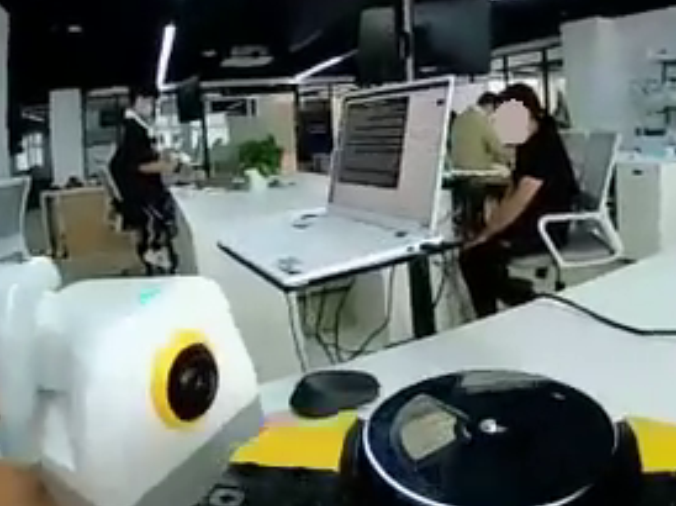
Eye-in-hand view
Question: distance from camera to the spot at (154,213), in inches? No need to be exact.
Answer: 147 inches

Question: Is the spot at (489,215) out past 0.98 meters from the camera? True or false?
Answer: True

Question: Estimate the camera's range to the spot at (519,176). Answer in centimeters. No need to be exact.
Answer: 214 centimeters

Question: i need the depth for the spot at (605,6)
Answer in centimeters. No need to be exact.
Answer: 483 centimeters

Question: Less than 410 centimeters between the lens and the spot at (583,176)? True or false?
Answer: True

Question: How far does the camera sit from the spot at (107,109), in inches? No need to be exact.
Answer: 235 inches

